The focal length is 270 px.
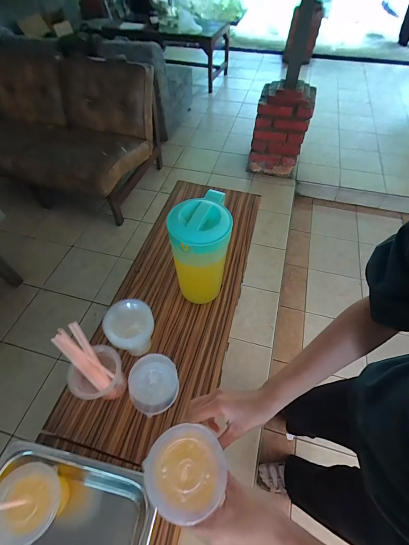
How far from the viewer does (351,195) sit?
6.069 ft

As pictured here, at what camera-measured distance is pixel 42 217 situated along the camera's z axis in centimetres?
164.2

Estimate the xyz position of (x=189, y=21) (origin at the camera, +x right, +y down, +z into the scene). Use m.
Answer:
(-0.101, -1.747, 1.894)

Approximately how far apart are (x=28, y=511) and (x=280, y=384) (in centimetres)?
38.9

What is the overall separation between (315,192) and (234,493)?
189.4cm

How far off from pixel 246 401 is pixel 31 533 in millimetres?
337

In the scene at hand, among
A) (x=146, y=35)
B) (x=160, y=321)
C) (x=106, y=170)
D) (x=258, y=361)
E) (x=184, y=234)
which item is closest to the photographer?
(x=184, y=234)

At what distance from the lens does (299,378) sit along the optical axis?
386mm

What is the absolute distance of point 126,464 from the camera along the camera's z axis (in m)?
0.479

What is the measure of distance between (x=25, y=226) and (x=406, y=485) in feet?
6.308

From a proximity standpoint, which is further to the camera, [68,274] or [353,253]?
[353,253]

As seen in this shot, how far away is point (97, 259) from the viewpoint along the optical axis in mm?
1479

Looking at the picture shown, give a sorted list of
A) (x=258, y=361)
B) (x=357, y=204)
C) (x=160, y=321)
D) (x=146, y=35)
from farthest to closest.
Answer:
(x=146, y=35)
(x=357, y=204)
(x=258, y=361)
(x=160, y=321)

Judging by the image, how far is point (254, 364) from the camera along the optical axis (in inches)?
45.01

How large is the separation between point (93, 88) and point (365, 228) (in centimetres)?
170.4

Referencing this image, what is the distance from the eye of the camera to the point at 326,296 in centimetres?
146.1

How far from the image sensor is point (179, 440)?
1.061 ft

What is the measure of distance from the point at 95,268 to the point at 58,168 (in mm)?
517

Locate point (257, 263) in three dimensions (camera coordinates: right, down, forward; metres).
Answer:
(0.282, -0.046, 1.454)

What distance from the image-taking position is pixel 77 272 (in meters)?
1.441

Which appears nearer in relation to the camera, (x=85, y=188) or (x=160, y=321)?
(x=160, y=321)

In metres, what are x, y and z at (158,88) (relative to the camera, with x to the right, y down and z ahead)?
(-0.274, -1.101, 1.634)

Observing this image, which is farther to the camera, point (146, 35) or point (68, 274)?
point (146, 35)
